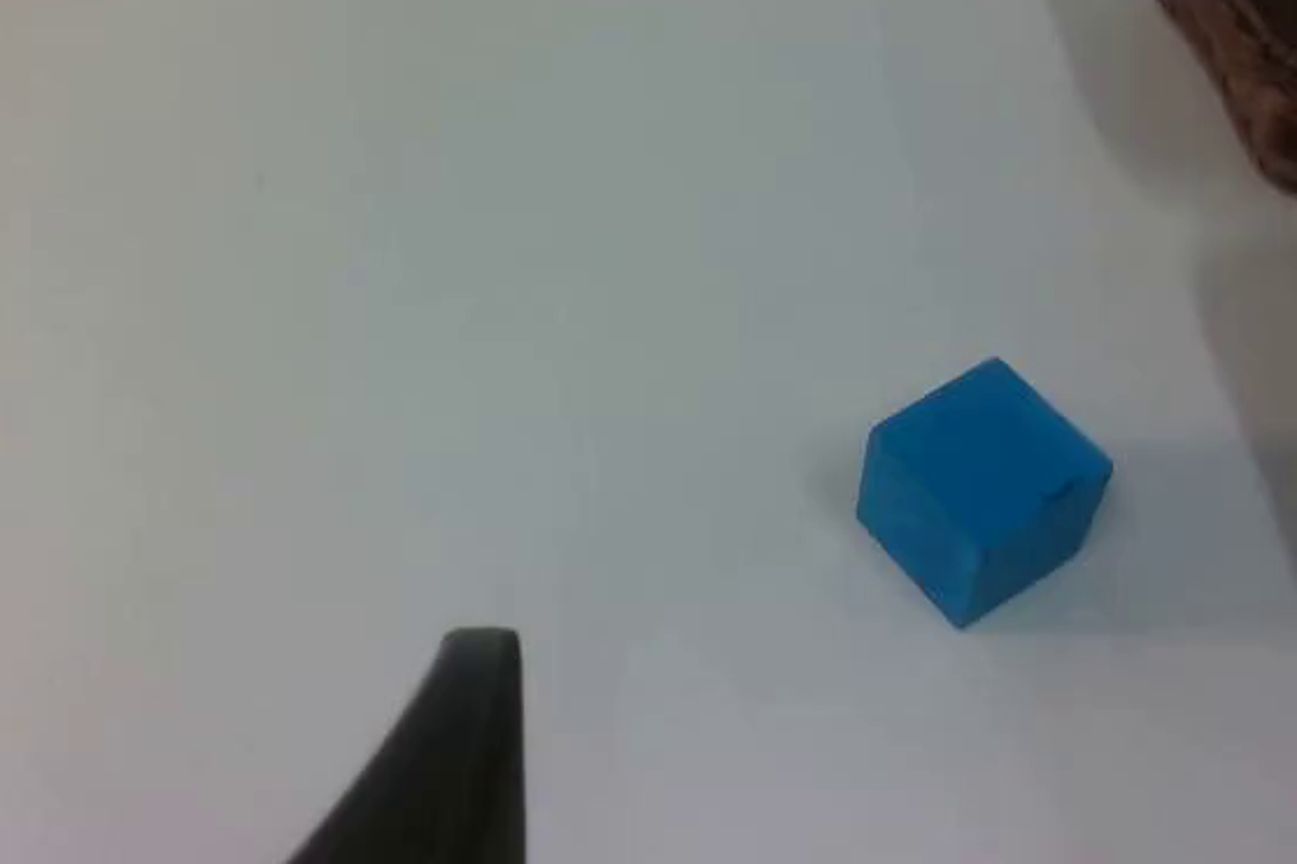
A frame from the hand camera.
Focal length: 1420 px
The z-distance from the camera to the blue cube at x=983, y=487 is 40.2 cm.
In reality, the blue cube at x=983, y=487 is 6.6 cm wide.
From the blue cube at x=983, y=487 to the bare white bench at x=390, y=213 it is 25.5 cm.
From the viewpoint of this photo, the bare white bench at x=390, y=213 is 55.4 cm away.
